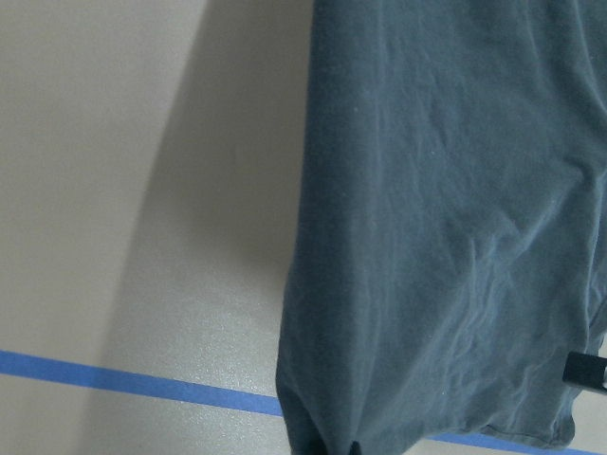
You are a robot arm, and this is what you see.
[INFO] the spot at (174, 94) camera range: 0.196 metres
[INFO] the spot at (481, 194) depth: 0.271 metres
[INFO] camera depth of the spot at (122, 259): 0.203 metres
[INFO] nearer the camera, the spot at (364, 117) or the spot at (187, 289): the spot at (364, 117)
[INFO] estimated 3D distance, the spot at (174, 94) to the spot at (122, 259): 0.078 metres
[INFO] range to the spot at (180, 356): 0.223 metres
[INFO] distance from camera to the spot at (211, 45): 0.197 metres
